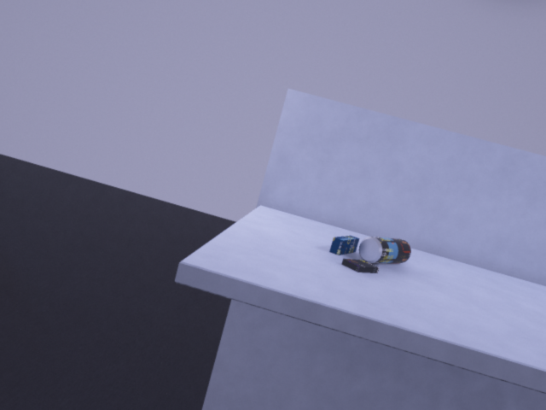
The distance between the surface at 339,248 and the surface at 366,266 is 4.2 inches.
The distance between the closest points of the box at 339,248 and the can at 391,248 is 0.9 inches.
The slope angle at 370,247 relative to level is 90 deg.
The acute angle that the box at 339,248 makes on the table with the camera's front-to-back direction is 27 deg.
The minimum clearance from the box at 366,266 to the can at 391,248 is 1.8 inches.
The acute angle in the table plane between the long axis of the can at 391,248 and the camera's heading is 41 deg.
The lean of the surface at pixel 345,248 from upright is 1 deg.
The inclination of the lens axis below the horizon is 7 deg.
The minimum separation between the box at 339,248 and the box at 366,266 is 2.2 inches.
